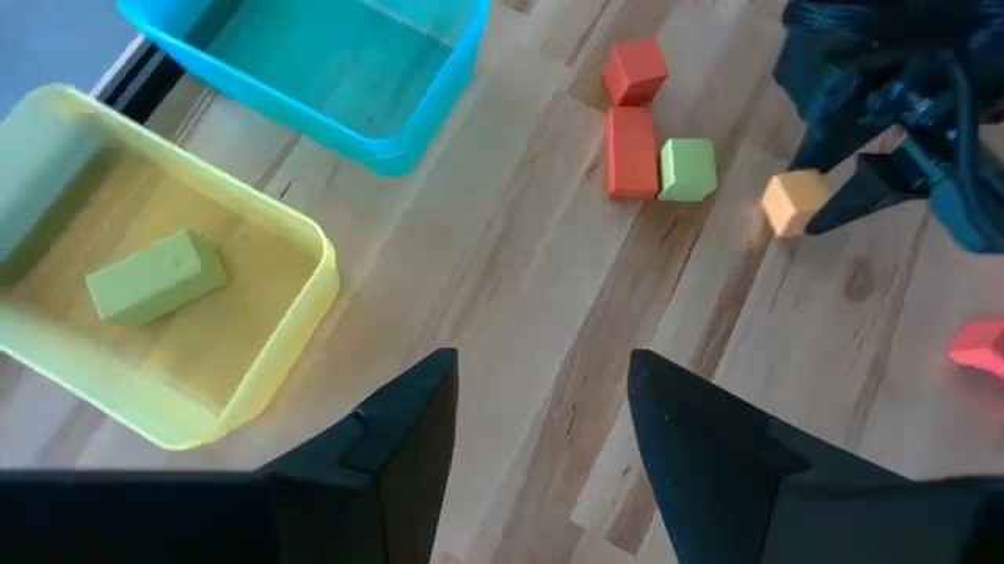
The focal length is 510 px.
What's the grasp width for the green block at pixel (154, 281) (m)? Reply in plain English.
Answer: The real-world width of the green block at pixel (154, 281) is close to 0.038m.
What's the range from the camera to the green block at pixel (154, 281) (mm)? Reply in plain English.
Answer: The camera is separated from the green block at pixel (154, 281) by 281mm.
